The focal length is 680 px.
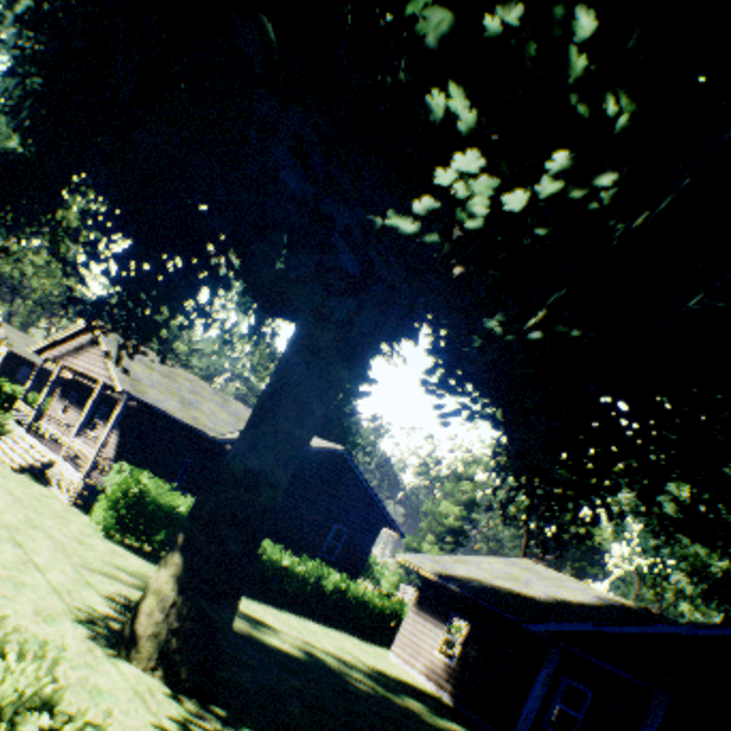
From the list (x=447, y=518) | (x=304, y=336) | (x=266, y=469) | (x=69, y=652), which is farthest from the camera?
(x=447, y=518)

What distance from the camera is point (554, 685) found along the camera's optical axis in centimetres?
2025

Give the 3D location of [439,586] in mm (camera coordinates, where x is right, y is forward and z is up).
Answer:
(2641, 25425, -8361)

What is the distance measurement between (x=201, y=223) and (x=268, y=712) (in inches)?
350

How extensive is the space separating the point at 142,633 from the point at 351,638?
15894 millimetres

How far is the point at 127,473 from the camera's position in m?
21.9

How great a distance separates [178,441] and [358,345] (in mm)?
18712

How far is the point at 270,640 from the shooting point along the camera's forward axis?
18.2 metres

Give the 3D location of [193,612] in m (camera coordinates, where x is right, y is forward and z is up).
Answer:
(-3.03, 11.37, -4.31)

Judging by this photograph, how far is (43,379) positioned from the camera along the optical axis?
6943 centimetres

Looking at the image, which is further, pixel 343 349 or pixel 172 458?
pixel 172 458

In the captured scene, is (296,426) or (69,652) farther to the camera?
(296,426)

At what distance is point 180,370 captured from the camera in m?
30.2

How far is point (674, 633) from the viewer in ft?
43.2

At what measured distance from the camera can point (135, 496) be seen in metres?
21.7

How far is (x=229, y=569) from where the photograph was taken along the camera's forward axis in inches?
460

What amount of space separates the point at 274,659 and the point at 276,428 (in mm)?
7448

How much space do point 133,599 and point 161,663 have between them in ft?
15.1

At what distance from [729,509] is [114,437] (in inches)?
1218

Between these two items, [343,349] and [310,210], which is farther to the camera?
[343,349]

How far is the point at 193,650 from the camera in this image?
11.2 metres

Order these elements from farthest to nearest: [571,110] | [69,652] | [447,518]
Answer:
[447,518] → [69,652] → [571,110]

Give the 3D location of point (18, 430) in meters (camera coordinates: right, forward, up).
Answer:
(-15.45, 28.79, -2.94)
